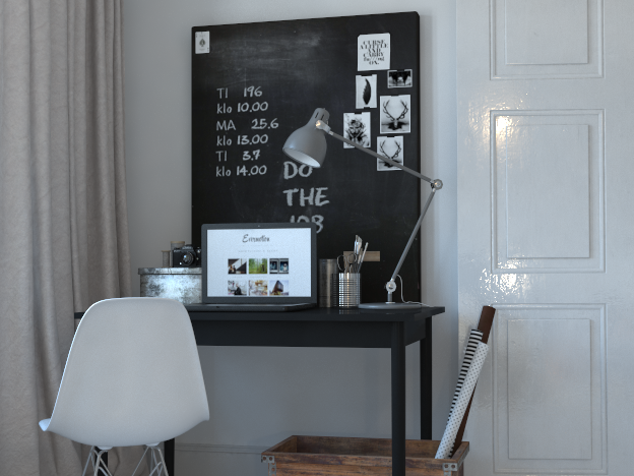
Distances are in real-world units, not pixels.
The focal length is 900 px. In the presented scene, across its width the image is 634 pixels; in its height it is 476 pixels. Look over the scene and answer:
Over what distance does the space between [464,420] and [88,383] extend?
1355mm

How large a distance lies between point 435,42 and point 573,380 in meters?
1.42

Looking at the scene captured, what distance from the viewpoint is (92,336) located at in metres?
2.44

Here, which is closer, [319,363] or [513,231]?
[513,231]

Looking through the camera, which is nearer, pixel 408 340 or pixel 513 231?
pixel 408 340

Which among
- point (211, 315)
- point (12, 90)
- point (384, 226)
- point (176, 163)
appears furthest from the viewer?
point (176, 163)

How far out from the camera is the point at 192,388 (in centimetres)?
256

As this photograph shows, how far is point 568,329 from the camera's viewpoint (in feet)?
10.7

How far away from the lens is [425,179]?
11.0 ft

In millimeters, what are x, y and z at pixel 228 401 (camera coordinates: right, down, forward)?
(-366, 675, 3746)

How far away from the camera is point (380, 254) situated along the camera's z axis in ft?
11.6

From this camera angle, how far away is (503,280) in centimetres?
329

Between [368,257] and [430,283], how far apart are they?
0.99ft

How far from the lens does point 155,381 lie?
2499 millimetres

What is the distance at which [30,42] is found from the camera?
3.23 m

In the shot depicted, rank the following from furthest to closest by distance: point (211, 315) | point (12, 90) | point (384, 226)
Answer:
1. point (384, 226)
2. point (12, 90)
3. point (211, 315)

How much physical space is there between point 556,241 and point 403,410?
934mm

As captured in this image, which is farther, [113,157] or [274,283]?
[113,157]

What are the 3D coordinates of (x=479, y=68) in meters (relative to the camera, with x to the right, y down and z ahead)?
(0.60, -0.63, 3.34)

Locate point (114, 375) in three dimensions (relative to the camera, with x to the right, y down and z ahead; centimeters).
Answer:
(-54, 37, 246)

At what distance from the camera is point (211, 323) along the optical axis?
300 centimetres

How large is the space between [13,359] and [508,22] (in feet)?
6.97

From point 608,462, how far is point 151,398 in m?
1.72
